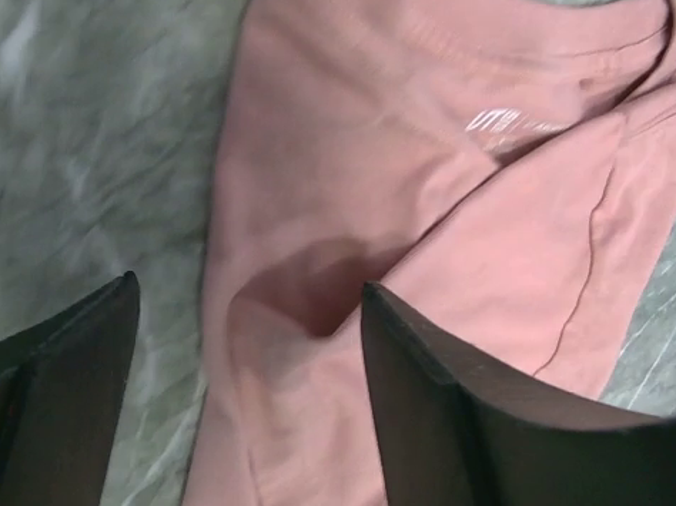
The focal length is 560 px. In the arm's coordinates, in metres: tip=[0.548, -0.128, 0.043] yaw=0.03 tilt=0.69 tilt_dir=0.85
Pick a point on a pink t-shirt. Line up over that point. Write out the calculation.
Pink t-shirt: pixel (441, 136)
Going straight down, the gripper lands at: (212, 255)
Error right in the picture ≈ 0.080 m
Error up in the picture ≈ 0.030 m
Picture right, in the arm's axes = (cos(yaw), sin(yaw)) = (cos(0.03), sin(0.03)) = (1.000, 0.030)
Picture up, in the arm's axes = (-sin(yaw), cos(yaw)) = (-0.030, 1.000)
Move = error right · picture right + error up · picture up = 0.080 · (1.000, 0.030) + 0.030 · (-0.030, 1.000) = (0.079, 0.032) m
New position = tip + move = (0.548, -0.128) + (0.079, 0.032) = (0.627, -0.096) m
Distance to move = √(0.079² + 0.032²) = 0.085 m
Lined up to begin with (within 0.02 m)? 0.085 ≥ 0.02, so no
